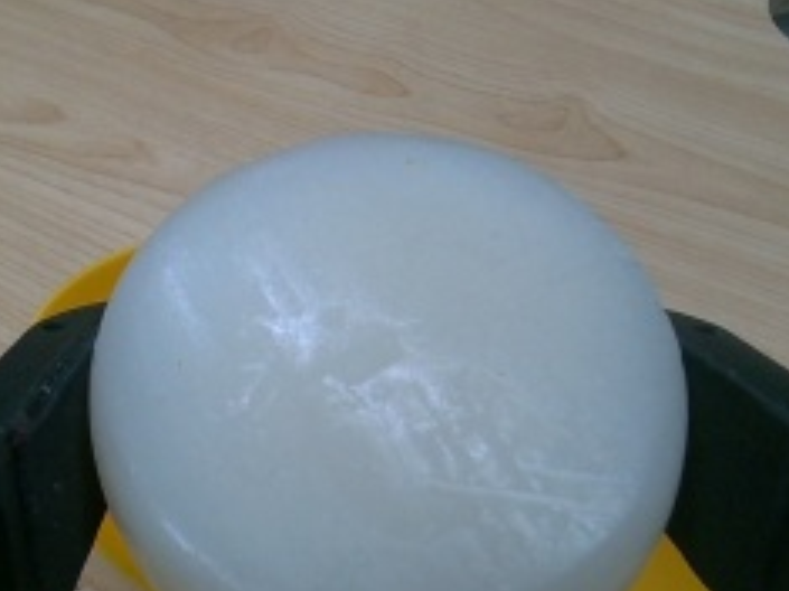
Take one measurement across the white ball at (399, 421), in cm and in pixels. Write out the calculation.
Real size ≈ 6.3 cm
Edge pixels: (92, 421), (683, 421)
Size in pixels = 683 - 92 = 591 px
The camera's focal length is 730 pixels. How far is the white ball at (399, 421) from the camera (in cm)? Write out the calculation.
Depth = focal length · real size / size in pixels = 730 · 6.3 / 591 = 7.8 cm
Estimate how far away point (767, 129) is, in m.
0.212
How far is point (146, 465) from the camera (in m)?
0.075
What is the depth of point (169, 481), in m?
0.074
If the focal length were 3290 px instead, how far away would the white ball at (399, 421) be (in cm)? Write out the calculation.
Depth = focal length · real size / size in pixels = 3290 · 6.3 / 591 = 35.1 cm
